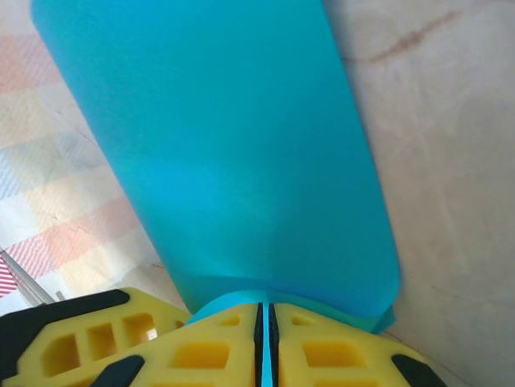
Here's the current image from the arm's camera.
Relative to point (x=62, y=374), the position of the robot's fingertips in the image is higher.
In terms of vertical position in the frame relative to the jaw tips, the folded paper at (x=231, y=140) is further up.
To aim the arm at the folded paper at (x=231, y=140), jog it 0.01 meters to the left and 0.05 meters up.
